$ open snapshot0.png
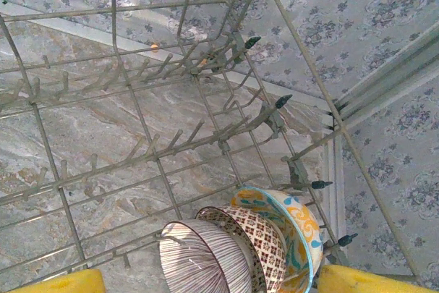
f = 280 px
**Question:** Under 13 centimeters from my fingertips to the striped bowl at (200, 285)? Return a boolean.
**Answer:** False

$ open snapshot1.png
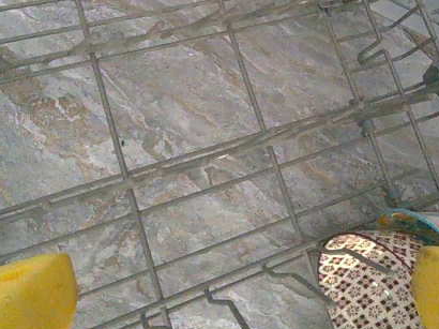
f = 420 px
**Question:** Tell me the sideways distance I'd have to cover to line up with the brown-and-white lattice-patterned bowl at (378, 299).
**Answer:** The left-right offset of the brown-and-white lattice-patterned bowl at (378, 299) with respect to the end effector is 10.4 centimeters to the right.

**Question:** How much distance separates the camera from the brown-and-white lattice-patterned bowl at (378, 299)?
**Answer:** The camera sees the brown-and-white lattice-patterned bowl at (378, 299) at a depth of 31.5 centimeters.

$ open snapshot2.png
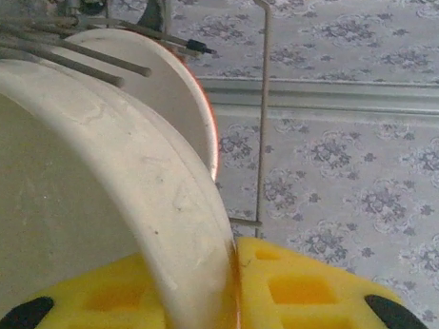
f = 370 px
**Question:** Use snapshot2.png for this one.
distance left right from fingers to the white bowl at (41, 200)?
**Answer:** The side offset from the fingertips to the white bowl at (41, 200) works out to 5.5 centimeters to the left.

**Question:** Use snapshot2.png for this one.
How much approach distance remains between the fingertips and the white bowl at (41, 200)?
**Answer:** The along-axis distance from the fingertips to the white bowl at (41, 200) works out to 3.1 centimeters.

